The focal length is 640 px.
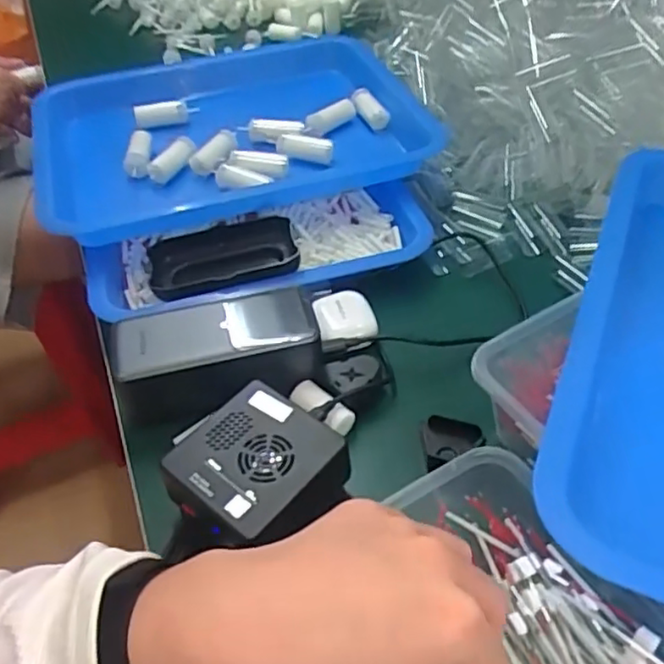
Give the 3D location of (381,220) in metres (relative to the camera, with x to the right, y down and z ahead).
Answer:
(0.041, -0.092, 0.533)

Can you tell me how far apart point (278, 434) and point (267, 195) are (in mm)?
216

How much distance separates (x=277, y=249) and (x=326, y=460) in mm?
209

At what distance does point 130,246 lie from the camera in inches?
20.74

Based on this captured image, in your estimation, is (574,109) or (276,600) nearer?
(276,600)

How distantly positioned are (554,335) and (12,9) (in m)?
1.335

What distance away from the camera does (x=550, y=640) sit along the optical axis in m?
0.284

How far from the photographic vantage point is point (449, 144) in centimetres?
56.2

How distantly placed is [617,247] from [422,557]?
23.1 centimetres

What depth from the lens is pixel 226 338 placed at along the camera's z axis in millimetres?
399

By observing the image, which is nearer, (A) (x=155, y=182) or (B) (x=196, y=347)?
(B) (x=196, y=347)

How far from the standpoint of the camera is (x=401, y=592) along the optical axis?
0.717 feet

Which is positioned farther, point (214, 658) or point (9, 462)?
point (9, 462)

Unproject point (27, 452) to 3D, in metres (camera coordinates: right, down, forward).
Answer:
(-0.525, 0.208, 1.110)

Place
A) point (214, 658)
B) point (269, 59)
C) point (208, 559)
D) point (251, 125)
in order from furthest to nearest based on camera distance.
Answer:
point (269, 59) > point (251, 125) > point (208, 559) > point (214, 658)

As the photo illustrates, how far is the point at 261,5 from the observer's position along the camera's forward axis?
87.2 centimetres

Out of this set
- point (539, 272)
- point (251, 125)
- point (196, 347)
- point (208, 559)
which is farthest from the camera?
point (251, 125)

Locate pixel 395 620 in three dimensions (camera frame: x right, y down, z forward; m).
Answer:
(0.021, 0.095, 0.211)

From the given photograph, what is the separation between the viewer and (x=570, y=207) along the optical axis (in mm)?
524

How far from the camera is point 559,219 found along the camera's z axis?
0.529 m

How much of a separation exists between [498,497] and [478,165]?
1.105 ft

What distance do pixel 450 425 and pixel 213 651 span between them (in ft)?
0.747

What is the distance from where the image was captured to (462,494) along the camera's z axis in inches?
12.99
